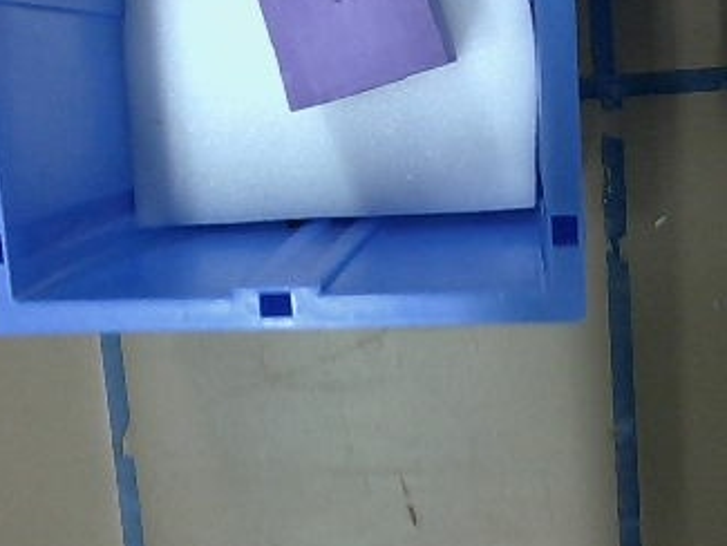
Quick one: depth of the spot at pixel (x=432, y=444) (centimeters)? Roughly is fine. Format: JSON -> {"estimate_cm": 49}
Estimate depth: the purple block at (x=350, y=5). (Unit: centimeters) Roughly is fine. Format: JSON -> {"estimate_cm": 37}
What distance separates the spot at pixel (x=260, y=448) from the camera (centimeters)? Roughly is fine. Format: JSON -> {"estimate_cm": 51}
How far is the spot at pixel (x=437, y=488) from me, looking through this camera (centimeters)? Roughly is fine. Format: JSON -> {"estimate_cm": 49}
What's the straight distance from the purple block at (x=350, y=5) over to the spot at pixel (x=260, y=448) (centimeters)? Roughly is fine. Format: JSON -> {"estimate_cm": 23}
